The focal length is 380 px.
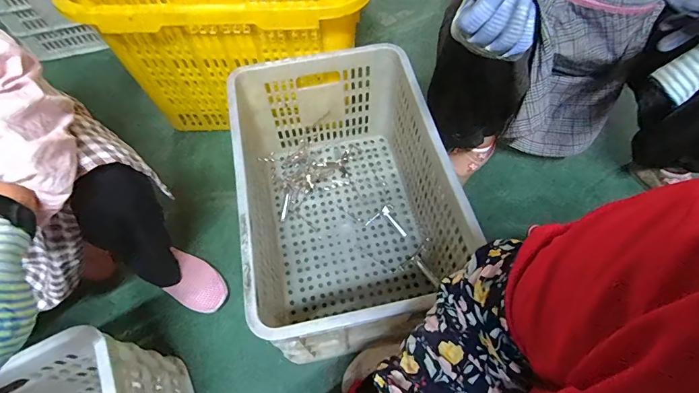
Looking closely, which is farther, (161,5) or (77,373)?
(161,5)

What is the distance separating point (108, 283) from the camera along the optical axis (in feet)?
2.792

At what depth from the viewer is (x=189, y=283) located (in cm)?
80.9

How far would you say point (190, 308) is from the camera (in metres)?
0.794

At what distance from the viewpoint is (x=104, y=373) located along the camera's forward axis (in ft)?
1.621

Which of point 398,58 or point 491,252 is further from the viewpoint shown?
point 398,58

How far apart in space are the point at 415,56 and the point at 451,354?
1068mm

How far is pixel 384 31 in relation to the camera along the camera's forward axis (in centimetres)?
126.4

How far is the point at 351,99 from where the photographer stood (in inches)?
34.74

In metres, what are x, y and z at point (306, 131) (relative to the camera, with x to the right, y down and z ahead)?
(-0.107, -0.160, 0.945)

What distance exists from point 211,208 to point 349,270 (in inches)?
14.22

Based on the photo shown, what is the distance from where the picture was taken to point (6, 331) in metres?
0.327

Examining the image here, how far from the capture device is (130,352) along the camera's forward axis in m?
0.590

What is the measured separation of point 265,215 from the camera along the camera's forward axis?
87.0 cm

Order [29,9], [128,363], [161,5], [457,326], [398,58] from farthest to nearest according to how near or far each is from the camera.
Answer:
1. [29,9]
2. [398,58]
3. [161,5]
4. [128,363]
5. [457,326]

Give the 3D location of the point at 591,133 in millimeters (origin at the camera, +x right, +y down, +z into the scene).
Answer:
(528, -137, 839)

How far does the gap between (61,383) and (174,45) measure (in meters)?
0.623

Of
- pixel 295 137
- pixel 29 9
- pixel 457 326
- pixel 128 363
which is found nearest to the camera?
pixel 457 326

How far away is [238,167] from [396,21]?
2.900ft

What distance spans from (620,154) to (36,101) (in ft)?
3.704

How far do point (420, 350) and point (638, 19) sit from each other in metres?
0.722

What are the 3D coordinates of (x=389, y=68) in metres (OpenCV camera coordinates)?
(0.085, -0.272, 0.815)
